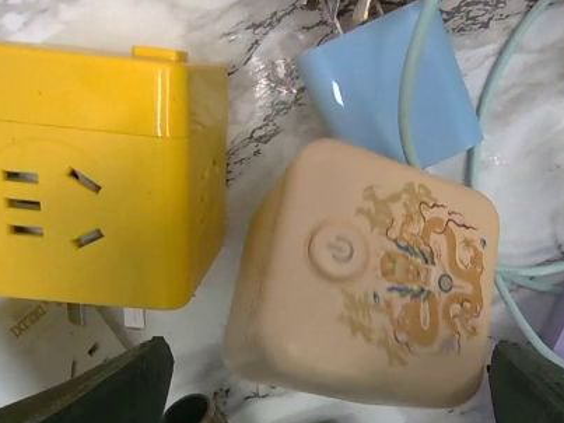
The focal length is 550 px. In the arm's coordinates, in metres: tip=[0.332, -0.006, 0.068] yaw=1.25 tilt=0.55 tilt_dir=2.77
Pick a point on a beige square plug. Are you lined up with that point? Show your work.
Beige square plug: pixel (363, 290)
Where the gripper would land: (333, 355)
Offset right in the picture ≈ 0.007 m
Offset up in the picture ≈ 0.026 m
Picture right, in the arm's axes = (cos(yaw), sin(yaw)) = (cos(1.25), sin(1.25)) = (0.315, 0.949)
Picture up, in the arm's axes = (-sin(yaw), cos(yaw)) = (-0.949, 0.315)
Move = offset right × picture right + offset up × picture up = 0.007 × (0.315, 0.949) + 0.026 × (-0.949, 0.315) = (-0.022, 0.015) m
Target = tip + move = (0.332, -0.006) + (-0.022, 0.015) = (0.310, 0.009) m
Length of the move = √((-0.022)² + 0.015²) = 0.027 m
Lined up (within 0.02 m)? 0.027 ≥ 0.02, so no
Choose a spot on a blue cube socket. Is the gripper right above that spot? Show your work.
Blue cube socket: pixel (350, 73)
Where the gripper would land: (333, 355)
Offset right in the picture ≈ 0.005 m
Offset up in the picture ≈ 0.072 m
Picture right, in the arm's axes = (cos(yaw), sin(yaw)) = (cos(1.25), sin(1.25)) = (0.315, 0.949)
Picture up, in the arm's axes = (-sin(yaw), cos(yaw)) = (-0.949, 0.315)
Move = offset right × picture right + offset up × picture up = 0.005 × (0.315, 0.949) + 0.072 × (-0.949, 0.315) = (-0.067, 0.027) m
Target = tip + move = (0.332, -0.006) + (-0.067, 0.027) = (0.265, 0.021) m
Length of the move = √((-0.067)² + 0.027²) = 0.072 m
Lined up (within 0.02 m)? 0.072 ≥ 0.02, so no
